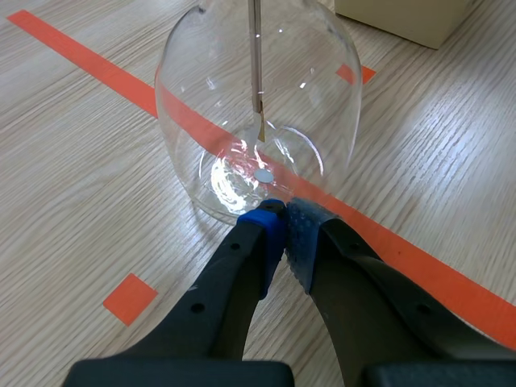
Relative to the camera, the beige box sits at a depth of 9 inches.
